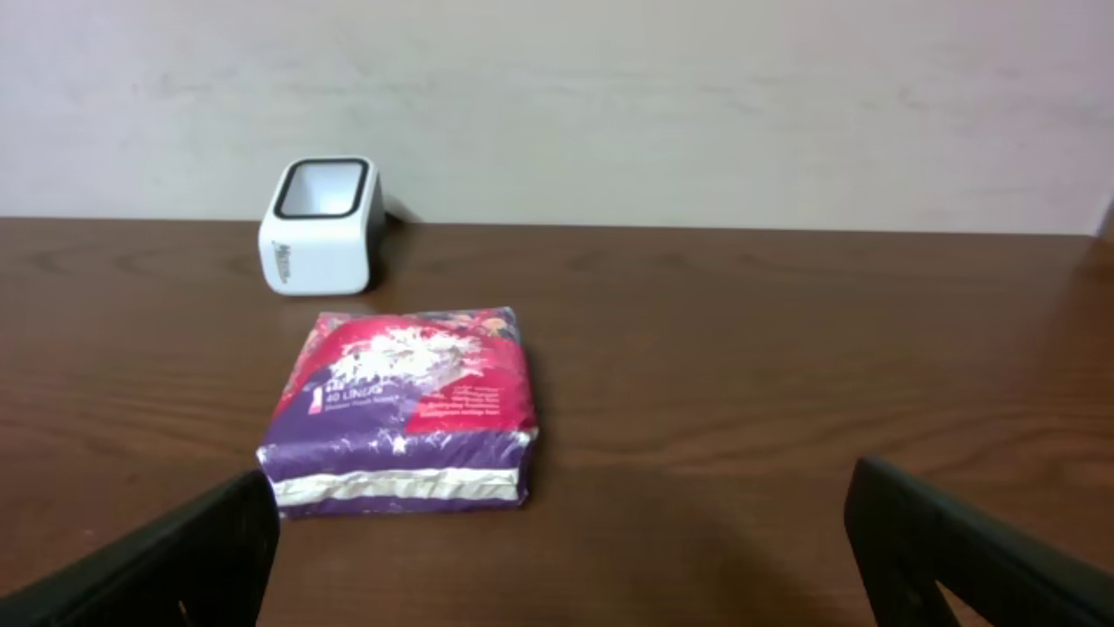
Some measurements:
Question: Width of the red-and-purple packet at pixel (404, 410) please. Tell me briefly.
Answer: Just about 127 mm.

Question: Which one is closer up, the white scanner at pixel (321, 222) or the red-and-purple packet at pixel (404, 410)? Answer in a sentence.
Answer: It's the red-and-purple packet.

